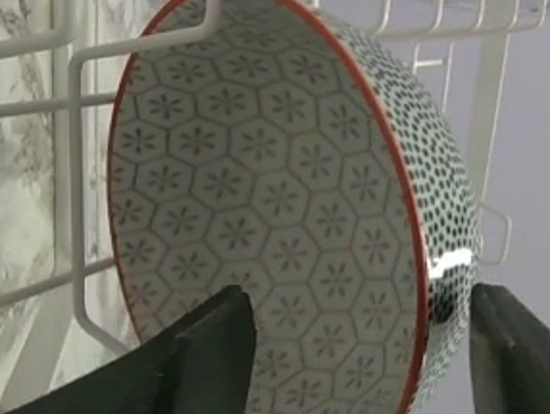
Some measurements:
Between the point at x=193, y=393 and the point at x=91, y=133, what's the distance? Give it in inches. My estimate is 12.7 in.
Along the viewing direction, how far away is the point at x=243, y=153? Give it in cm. Roughly 19.4 cm.
